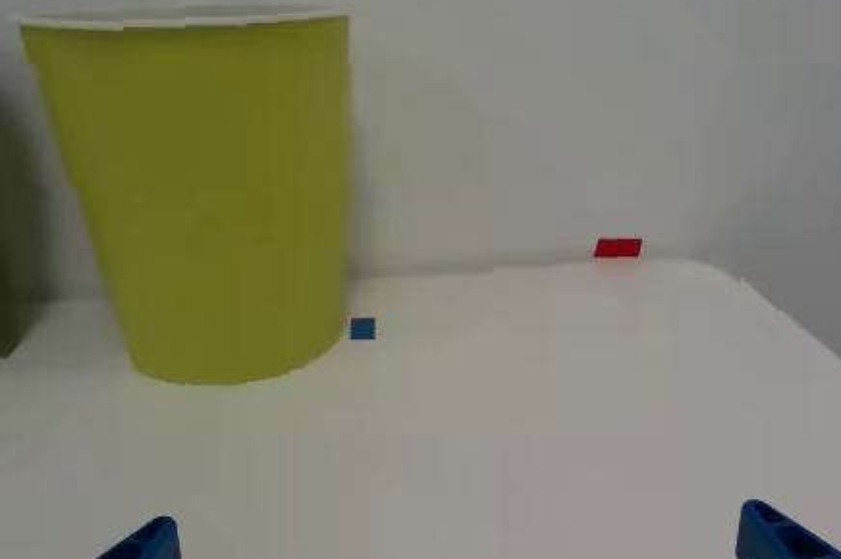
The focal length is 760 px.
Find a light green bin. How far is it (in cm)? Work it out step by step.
Location: (207, 201)
Edges: (79, 203), (351, 194)
Apparent size = √((351 − 79)² + (203 − 194)²) = 272 px
True size ≈ 17.3 cm
Distance = focal length × true size / apparent size = 760 × 17.3 / 272 = 48.3 cm
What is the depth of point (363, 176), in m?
0.65
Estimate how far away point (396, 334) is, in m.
0.57
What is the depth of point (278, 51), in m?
0.42
